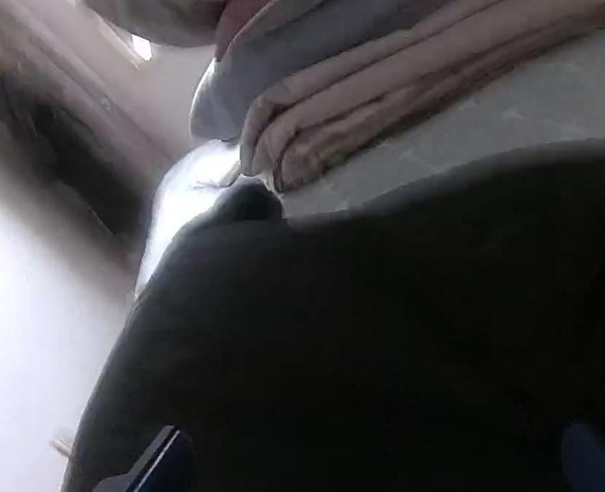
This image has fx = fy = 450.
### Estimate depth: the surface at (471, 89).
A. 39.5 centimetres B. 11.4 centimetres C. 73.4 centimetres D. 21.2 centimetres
A.

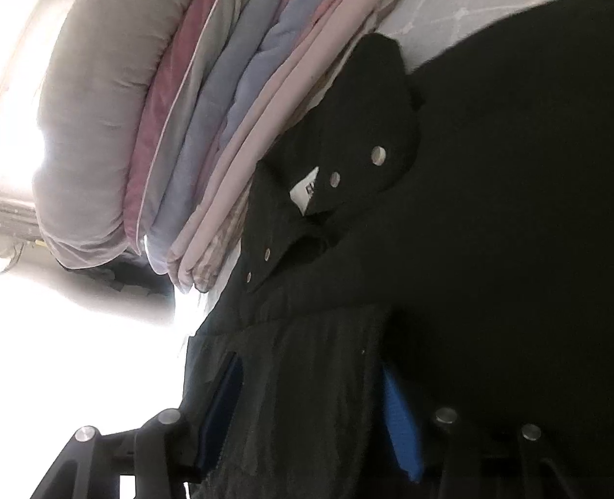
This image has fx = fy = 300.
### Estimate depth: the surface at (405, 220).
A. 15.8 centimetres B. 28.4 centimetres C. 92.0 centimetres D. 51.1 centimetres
A.

